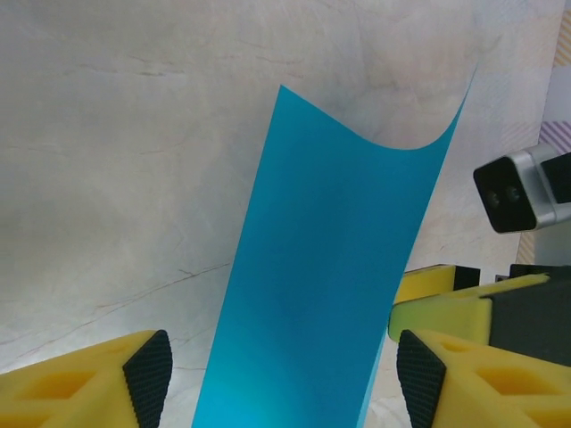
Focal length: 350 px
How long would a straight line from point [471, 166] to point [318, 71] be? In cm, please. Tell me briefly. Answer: Approximately 24.6 centimetres.
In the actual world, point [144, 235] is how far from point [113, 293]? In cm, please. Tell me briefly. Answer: Close to 2.4 centimetres.
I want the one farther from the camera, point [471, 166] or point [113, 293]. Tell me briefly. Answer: I think point [471, 166].
